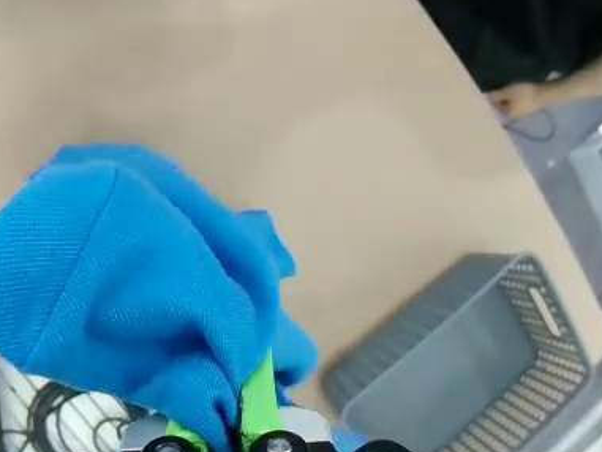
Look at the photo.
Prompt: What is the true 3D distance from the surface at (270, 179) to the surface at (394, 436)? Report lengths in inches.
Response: 15.1 in.

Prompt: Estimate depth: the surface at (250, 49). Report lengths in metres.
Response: 0.680 m.

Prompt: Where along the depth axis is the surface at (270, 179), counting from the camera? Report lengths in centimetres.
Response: 69.2 cm.

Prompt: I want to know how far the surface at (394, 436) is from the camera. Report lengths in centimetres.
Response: 74.3 cm.

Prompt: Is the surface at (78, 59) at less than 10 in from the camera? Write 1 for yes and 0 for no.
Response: 0

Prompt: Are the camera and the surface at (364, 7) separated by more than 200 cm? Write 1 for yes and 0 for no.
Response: 0

